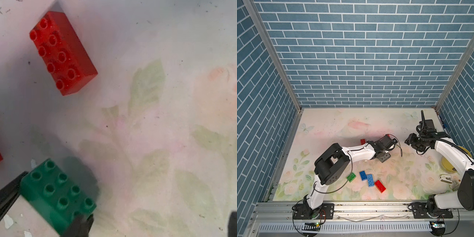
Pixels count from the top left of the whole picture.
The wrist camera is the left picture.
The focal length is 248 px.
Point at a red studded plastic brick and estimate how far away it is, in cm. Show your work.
Location: (63, 58)
Edges: (43, 62), (80, 41)
Size in pixels = √((80 - 43)² + (62 - 41)²) = 43 px
Real size ≈ 3.7 cm
Distance from the camera = focal length · real size / size in pixels = 248 · 3.7 / 43 = 21.3 cm
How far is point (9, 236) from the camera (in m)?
0.325
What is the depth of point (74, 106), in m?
0.248
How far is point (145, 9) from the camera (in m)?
0.203
